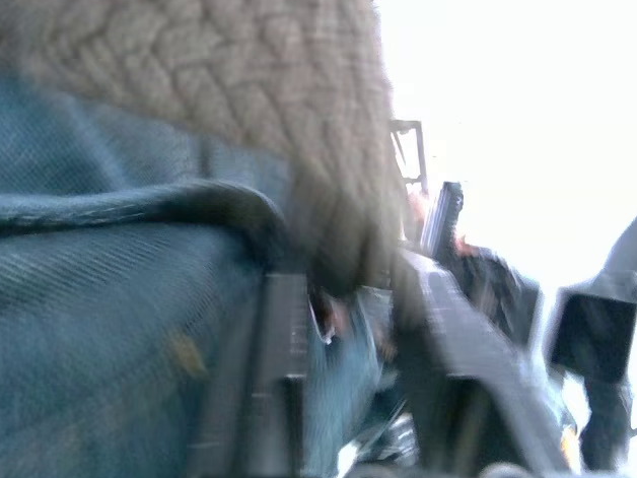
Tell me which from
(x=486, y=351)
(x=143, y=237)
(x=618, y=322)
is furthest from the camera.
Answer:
(x=618, y=322)

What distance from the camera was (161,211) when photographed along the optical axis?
92 mm

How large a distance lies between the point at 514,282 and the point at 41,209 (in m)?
0.160

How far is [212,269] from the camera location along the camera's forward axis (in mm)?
93

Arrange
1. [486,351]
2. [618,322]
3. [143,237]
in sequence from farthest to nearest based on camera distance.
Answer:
[618,322] → [143,237] → [486,351]

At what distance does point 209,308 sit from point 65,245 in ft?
0.103

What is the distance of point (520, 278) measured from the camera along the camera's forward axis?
0.164m

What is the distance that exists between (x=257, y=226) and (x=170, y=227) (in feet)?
0.065

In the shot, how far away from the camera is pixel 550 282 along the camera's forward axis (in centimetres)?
16.3

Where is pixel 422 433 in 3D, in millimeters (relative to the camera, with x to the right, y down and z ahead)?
(18, 34, 69)

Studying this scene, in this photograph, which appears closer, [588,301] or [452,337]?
[452,337]

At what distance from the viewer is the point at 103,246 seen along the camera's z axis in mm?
82

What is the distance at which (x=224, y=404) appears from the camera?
0.063m

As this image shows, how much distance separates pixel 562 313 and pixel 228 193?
14.1 centimetres

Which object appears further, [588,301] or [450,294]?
[588,301]

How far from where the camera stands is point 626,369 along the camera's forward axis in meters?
0.151

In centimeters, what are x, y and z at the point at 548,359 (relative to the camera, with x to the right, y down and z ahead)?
(9.4, 5.0, 16.4)

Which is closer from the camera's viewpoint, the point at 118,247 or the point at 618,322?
the point at 118,247

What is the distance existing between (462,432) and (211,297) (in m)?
0.057

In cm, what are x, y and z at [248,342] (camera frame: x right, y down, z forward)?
(-1.2, 1.8, 7.0)

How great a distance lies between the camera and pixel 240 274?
98 mm

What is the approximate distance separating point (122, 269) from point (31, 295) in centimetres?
1.6

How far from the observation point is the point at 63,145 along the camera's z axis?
0.302 ft
